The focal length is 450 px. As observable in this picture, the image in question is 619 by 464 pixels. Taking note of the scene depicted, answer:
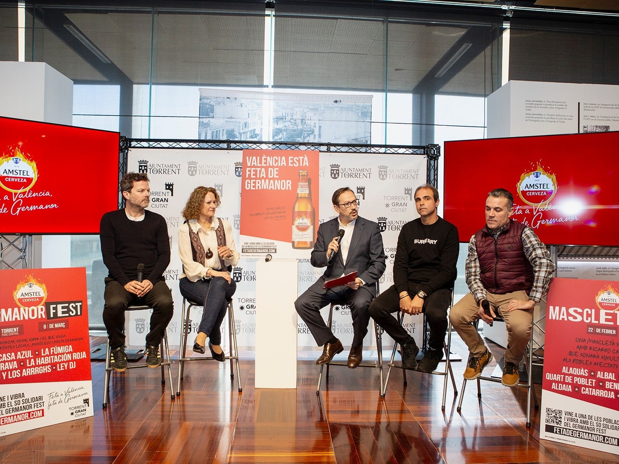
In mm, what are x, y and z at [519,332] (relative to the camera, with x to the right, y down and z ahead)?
(1242, 594, 2614)

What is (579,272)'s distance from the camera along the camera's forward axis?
428 cm

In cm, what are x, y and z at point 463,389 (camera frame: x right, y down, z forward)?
(94, 96, 269)

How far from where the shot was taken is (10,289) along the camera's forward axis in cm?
243

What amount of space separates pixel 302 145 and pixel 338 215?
81 centimetres

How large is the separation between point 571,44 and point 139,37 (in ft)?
17.1

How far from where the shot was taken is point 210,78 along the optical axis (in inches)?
207

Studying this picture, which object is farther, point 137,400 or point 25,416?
point 137,400

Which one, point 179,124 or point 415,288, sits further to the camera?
point 179,124

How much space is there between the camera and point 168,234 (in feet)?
12.2

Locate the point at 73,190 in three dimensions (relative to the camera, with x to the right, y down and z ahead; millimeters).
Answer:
(-1914, -336, 3647)

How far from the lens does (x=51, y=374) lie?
8.18 ft

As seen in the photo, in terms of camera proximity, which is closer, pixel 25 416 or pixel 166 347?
pixel 25 416

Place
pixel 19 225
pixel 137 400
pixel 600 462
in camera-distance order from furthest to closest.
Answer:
pixel 19 225 → pixel 137 400 → pixel 600 462

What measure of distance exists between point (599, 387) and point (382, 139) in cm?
350

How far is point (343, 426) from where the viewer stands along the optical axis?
2454 mm

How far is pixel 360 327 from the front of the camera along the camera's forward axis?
3119mm

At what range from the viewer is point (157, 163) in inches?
161

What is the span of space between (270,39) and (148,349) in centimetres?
389

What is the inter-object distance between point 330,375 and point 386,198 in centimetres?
167

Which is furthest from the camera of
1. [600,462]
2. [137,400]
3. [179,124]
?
[179,124]

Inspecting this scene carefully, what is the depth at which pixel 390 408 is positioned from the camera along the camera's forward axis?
107 inches

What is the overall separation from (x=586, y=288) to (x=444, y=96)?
3578 mm
